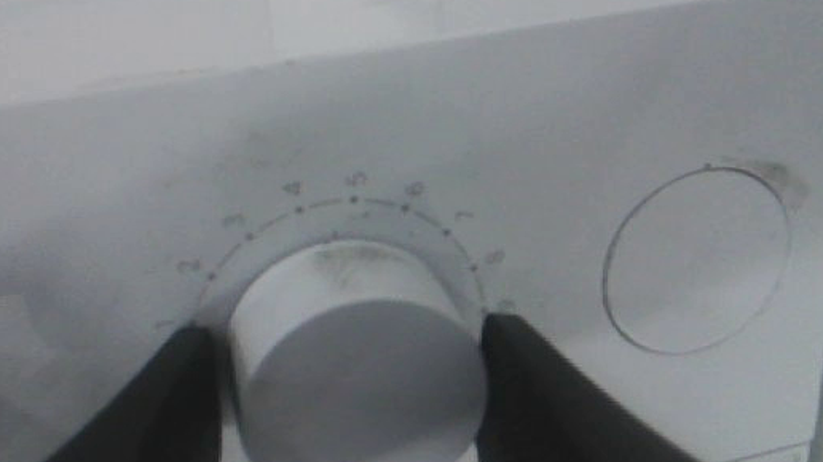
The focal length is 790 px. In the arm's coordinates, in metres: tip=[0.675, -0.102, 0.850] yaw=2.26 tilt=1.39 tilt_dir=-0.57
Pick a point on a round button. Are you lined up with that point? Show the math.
Round button: at (697, 260)
Where the gripper would land if lowered vertically: (328, 382)
Error right in the picture ≈ -0.010 m, after correcting for the viewing angle (in raw pixels, the point is right of the landing spot)
Error up in the picture ≈ 0.005 m
Picture right, in the arm's axes = (cos(yaw), sin(yaw)) = (cos(2.26), sin(2.26)) = (-0.636, 0.772)
Picture up, in the arm's axes = (-sin(yaw), cos(yaw)) = (-0.772, -0.636)
Move = error right × picture right + error up × picture up = -0.010 × (-0.636, 0.772) + 0.005 × (-0.772, -0.636) = (0.003, -0.011) m
Goal = tip + move = (0.675, -0.102) + (0.003, -0.011) = (0.678, -0.113) m
Distance to move = √(0.003² + (-0.011)²) = 0.011 m
Lined up (within 0.02 m)? 0.011 < 0.02, so yes
